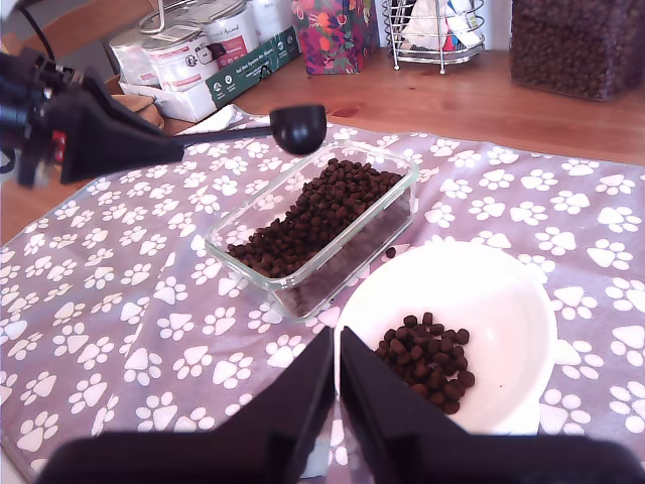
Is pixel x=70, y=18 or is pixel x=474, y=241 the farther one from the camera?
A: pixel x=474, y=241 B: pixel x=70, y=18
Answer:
B
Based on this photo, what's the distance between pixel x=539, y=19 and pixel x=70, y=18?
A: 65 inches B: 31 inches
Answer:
B
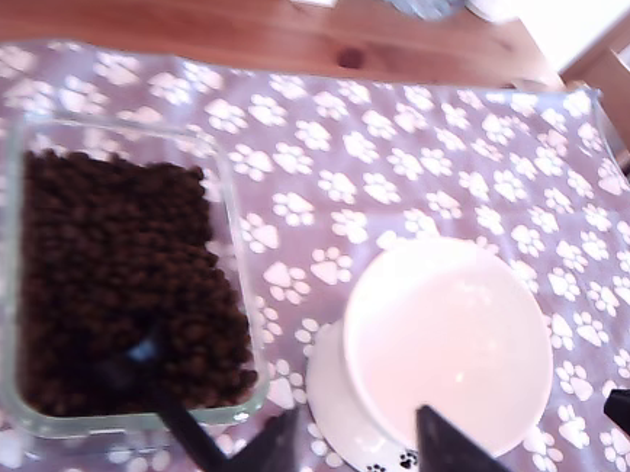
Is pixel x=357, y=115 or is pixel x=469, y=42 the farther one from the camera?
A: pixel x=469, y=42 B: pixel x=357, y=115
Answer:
A
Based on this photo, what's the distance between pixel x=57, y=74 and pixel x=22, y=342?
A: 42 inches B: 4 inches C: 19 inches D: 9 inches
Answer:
D
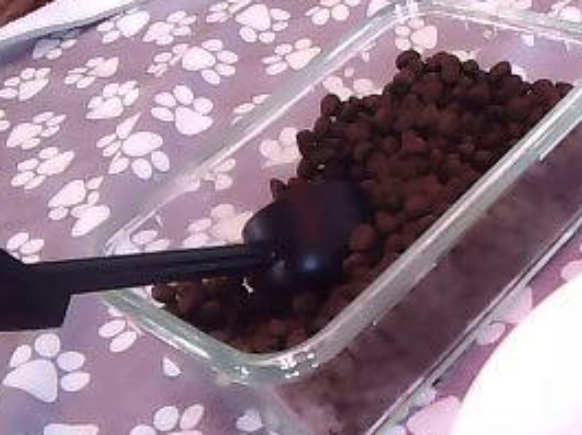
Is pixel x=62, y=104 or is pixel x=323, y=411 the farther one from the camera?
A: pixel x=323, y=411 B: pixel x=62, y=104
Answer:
B
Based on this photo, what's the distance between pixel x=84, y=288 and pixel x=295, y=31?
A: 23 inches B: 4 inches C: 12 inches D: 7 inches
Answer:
C
